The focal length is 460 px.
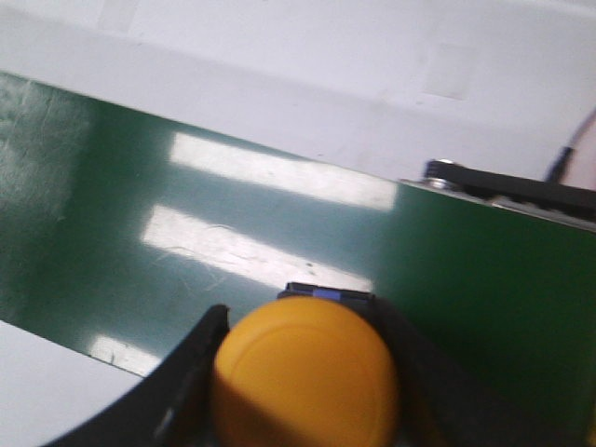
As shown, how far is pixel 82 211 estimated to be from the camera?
11.08 inches

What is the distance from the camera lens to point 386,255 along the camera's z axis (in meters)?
0.249

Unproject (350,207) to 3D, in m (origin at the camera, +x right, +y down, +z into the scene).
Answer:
(0.031, -0.003, 0.256)

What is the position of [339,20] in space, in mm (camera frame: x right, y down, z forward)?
(34, -149, 357)

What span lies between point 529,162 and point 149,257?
254 millimetres

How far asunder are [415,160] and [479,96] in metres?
0.065

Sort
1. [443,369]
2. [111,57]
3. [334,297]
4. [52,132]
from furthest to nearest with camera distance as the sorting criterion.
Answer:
1. [111,57]
2. [52,132]
3. [334,297]
4. [443,369]

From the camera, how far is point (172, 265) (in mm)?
266

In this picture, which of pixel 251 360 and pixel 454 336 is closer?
pixel 251 360

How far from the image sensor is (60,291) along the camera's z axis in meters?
0.274

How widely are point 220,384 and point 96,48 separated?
37.3 cm

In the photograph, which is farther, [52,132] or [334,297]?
[52,132]

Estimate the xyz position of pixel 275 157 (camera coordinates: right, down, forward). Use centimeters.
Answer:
(-1.2, -3.2, 26.8)

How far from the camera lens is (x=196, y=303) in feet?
0.854

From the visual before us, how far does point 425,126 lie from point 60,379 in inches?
12.68

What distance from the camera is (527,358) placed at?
23.0 centimetres

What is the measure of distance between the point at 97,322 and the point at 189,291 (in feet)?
0.188

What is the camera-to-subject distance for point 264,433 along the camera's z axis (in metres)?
0.080

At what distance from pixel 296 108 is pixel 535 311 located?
209 millimetres

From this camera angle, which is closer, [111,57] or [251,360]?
[251,360]

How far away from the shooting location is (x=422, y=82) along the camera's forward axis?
0.337 m

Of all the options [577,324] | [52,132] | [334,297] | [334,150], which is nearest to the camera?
[334,297]

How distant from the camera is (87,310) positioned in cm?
26.9
